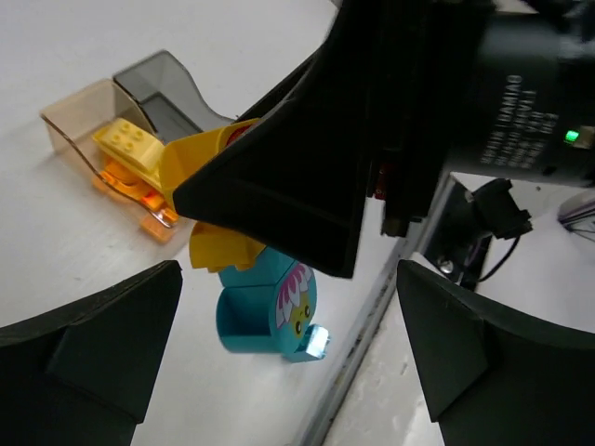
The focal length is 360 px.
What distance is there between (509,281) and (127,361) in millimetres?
685

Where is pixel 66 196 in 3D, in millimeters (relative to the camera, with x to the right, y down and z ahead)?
(-242, -33, 373)

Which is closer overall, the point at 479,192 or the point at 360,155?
the point at 360,155

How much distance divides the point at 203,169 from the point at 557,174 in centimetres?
12.4

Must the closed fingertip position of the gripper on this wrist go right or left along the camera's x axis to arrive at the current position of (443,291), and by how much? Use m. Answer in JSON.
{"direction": "right", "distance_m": 0.047}

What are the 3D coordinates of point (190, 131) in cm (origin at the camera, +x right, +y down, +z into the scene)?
(-14.2, -12.5, 46.8)

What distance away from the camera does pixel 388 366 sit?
1.534ft

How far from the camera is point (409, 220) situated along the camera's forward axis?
12.9 cm

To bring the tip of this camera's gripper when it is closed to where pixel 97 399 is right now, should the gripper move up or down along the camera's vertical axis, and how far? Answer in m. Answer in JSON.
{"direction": "down", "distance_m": 0.027}

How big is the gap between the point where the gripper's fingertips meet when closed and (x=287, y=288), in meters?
0.038

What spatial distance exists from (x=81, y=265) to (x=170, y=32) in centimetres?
35.4

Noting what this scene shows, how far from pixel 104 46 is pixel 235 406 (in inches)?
18.12

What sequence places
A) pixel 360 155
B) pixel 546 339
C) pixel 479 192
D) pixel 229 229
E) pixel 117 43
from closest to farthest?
1. pixel 546 339
2. pixel 360 155
3. pixel 229 229
4. pixel 117 43
5. pixel 479 192

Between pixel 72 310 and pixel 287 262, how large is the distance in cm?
10.6

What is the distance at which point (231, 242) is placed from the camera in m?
0.158

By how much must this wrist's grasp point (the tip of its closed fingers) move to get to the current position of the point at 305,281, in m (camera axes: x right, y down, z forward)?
(0.009, 0.013, 0.056)

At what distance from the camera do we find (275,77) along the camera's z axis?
0.571 meters

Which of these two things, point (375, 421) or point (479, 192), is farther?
point (479, 192)

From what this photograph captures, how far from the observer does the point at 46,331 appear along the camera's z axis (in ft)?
0.253

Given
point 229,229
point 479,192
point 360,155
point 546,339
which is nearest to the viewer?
point 546,339

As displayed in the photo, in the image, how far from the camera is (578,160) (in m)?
0.115

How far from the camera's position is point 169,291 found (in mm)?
140

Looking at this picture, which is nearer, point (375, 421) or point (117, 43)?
point (375, 421)

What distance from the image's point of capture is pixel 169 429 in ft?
1.113

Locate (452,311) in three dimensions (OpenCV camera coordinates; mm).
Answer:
(40, 22, 95)

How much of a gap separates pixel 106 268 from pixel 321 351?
236mm

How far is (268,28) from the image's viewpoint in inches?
23.89
